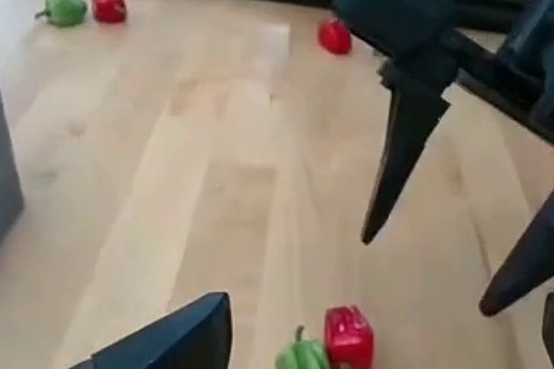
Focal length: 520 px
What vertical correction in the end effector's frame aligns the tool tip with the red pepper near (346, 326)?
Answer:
down by 7.6 centimetres
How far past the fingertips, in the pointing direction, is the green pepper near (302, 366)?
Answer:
about 11.0 centimetres
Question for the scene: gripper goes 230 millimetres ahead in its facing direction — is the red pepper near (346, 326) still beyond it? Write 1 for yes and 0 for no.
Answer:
0
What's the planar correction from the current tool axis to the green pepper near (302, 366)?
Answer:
left by 2.9 centimetres, then down by 8.5 centimetres
